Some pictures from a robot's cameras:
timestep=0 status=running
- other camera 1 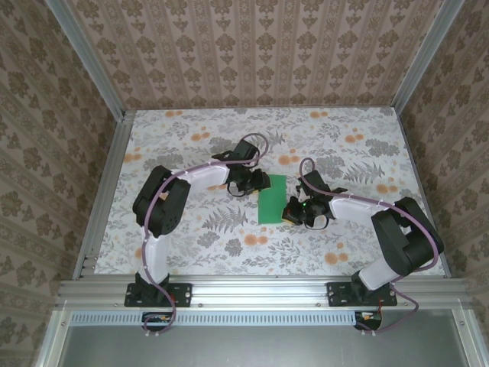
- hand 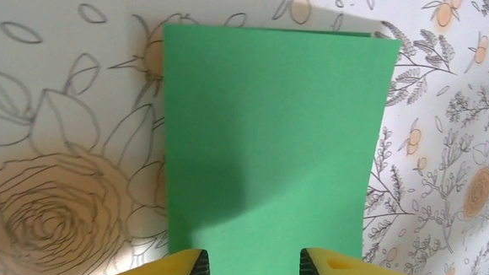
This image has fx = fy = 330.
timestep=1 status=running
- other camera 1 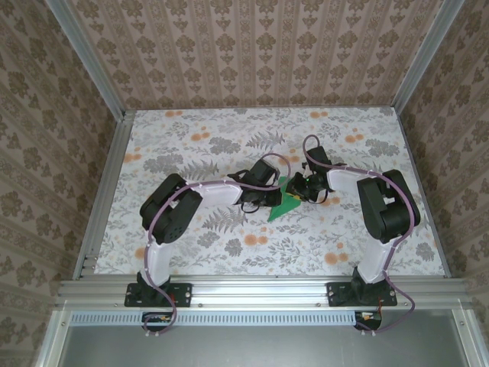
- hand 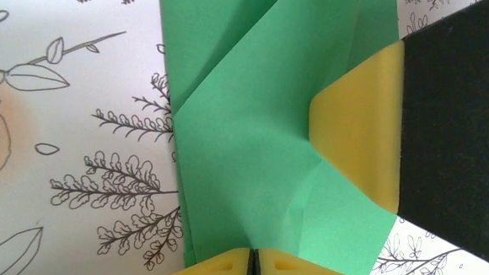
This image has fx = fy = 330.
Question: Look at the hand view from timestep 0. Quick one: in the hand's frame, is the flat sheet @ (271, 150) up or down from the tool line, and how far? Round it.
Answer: To bring the jaws onto the flat sheet @ (271, 150) vertically in the wrist view, the gripper should travel 1 inch up.

